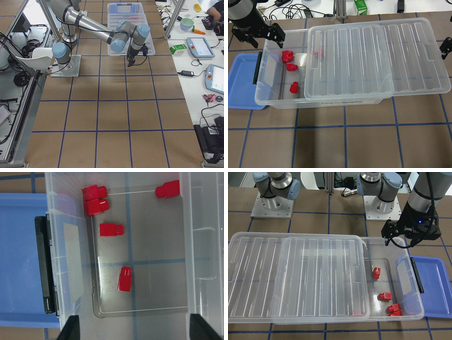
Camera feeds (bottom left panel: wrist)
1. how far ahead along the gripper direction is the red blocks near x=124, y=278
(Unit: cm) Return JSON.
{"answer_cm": 27}
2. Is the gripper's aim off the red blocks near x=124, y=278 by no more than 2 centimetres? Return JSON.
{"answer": false}
